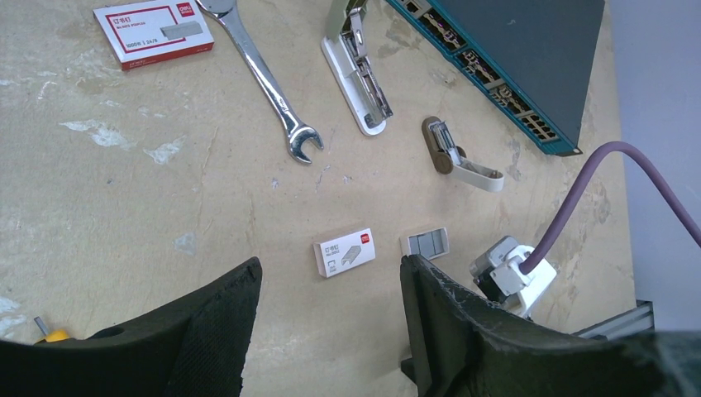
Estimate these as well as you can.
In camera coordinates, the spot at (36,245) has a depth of 9 in.
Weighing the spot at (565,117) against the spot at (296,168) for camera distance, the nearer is the spot at (296,168).
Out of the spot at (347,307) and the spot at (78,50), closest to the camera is the spot at (78,50).
